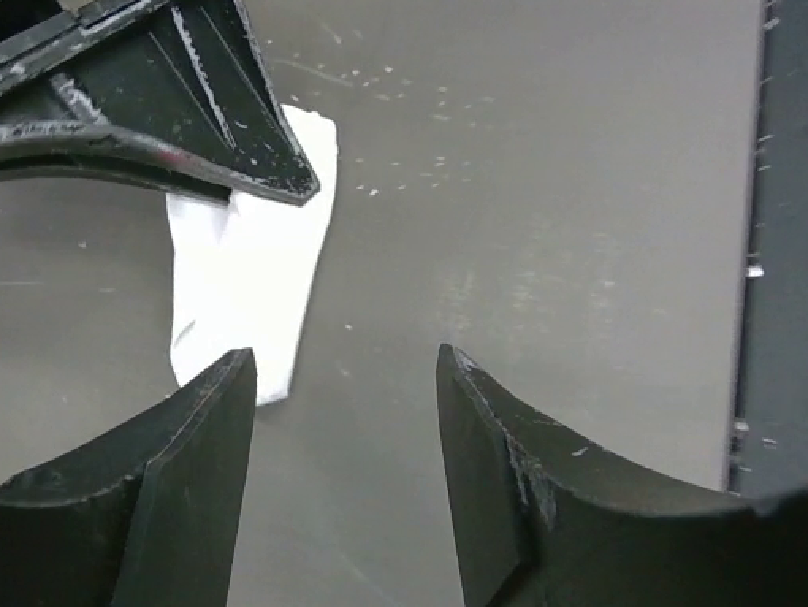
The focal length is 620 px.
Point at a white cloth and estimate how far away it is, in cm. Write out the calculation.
Pixel: (244, 255)
Edges: (172, 231), (315, 265)
Size in pixels = sqrt((315 - 172)^2 + (265 - 231)^2) = 147 px
Real size: about 5.6 cm
Distance from the camera = focal length * real size / size in pixels = 620 * 5.6 / 147 = 23.6 cm
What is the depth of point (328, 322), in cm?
23.2
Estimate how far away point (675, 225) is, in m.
0.22
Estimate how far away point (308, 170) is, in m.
0.22
